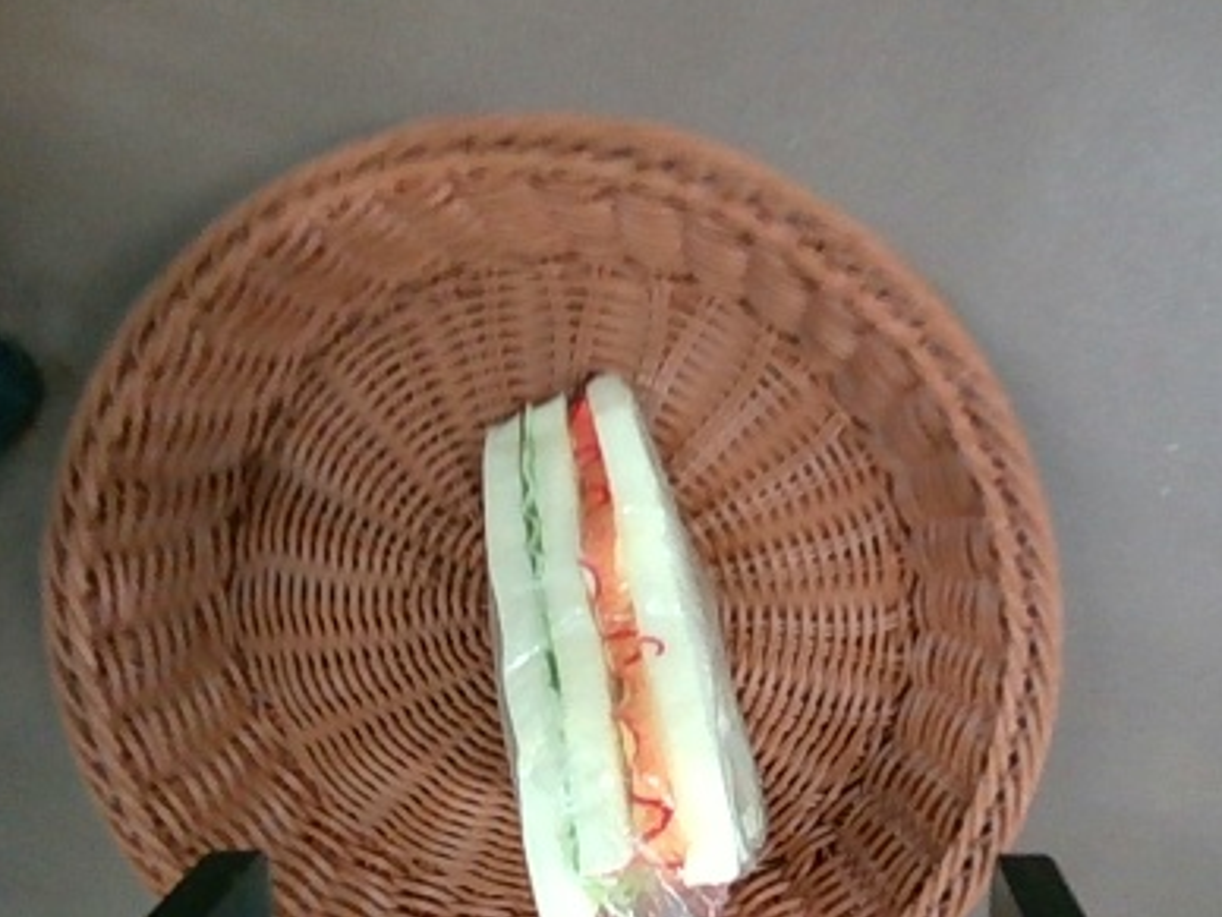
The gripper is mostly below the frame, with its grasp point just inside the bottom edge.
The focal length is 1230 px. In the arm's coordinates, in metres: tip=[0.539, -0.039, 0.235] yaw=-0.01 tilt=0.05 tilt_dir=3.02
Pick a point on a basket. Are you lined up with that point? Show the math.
Basket: pixel (190, 657)
Where the gripper would land: (723, 543)
Gap right in the image ≈ -0.170 m
Gap up in the image ≈ -0.036 m
Image right, in the arm's axes = (cos(yaw), sin(yaw)) = (cos(-0.01), sin(-0.01)) = (1.000, -0.010)
Image up, in the arm's axes = (-sin(yaw), cos(yaw)) = (0.010, 1.000)
Move = gap right × image right + gap up × image up = -0.170 × (1.000, -0.010) + (-0.036) × (0.010, 1.000) = (-0.170, -0.034) m
Goal = tip + move = (0.539, -0.039) + (-0.170, -0.034) = (0.369, -0.073) m
Distance to move = √((-0.170)² + (-0.034)²) = 0.173 m
Lined up (within 0.02 m)? 0.173 ≥ 0.02, so no
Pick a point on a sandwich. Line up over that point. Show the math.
Sandwich: pixel (615, 675)
Where the gripper would land: (723, 543)
Gap right in the image ≈ -0.024 m
Gap up in the image ≈ -0.017 m
Image right, in the arm's axes = (cos(yaw), sin(yaw)) = (cos(-0.01), sin(-0.01)) = (1.000, -0.010)
Image up, in the arm's axes = (-sin(yaw), cos(yaw)) = (0.010, 1.000)
Move = gap right × image right + gap up × image up = -0.024 × (1.000, -0.010) + (-0.017) × (0.010, 1.000) = (-0.024, -0.017) m
Goal = tip + move = (0.539, -0.039) + (-0.024, -0.017) = (0.515, -0.056) m
Distance to move = √((-0.024)² + (-0.017)²) = 0.029 m
Already lined up (within 0.02 m)? 0.029 ≥ 0.02, so no
